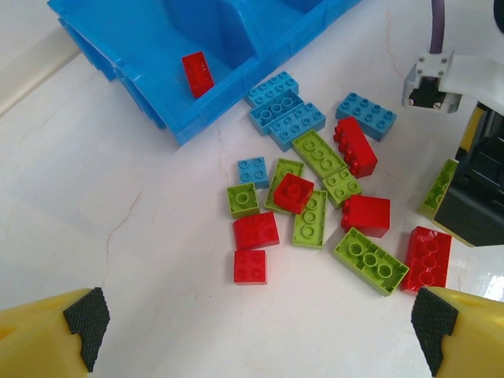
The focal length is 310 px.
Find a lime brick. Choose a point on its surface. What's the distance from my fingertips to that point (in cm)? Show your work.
Where the fingertips would meet: at (257, 303), depth: about 9.4 cm
Lime brick: at (379, 268), depth: about 29.6 cm
Ahead = object depth - fingertip depth = 29.6 - 9.4 = 20.2 cm
Right of the fingertips: about 12.0 cm
Down from the fingertips: about 4.2 cm
Straight-line distance = sqrt(ahead^2 + right^2 + down^2) = sqrt(20.2^2 + 12.0^2 + 4.2^2) = 23.9 cm
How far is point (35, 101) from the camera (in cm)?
47.5
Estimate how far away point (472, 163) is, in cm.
20.2
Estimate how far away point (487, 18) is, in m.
0.434
